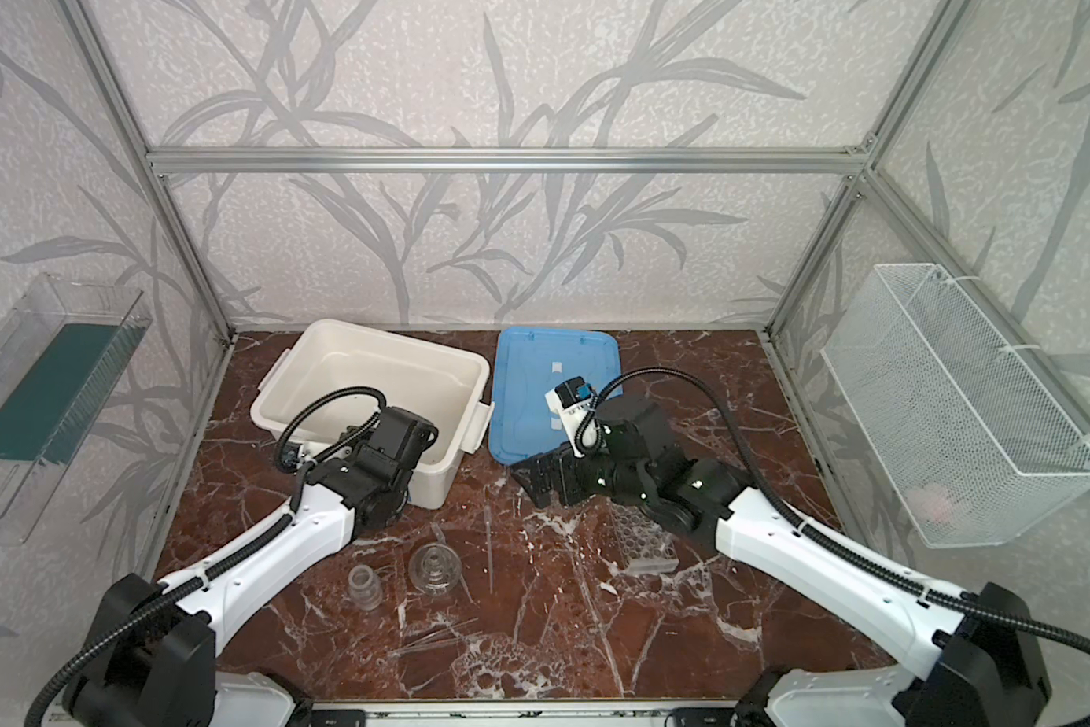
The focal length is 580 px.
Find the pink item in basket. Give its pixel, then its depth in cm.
(934, 502), 73.9 cm
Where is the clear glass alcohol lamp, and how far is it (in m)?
(435, 568), 0.847 m
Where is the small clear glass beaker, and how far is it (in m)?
(364, 586), 0.812 m
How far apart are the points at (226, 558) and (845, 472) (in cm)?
106.4
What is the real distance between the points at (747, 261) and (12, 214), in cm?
120.6
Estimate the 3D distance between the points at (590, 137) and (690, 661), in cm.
82.4
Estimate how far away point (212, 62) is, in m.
0.86
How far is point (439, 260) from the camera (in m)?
1.16
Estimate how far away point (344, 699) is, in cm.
79.2
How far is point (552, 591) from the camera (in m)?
0.88
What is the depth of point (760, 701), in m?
0.65
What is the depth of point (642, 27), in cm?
83.9
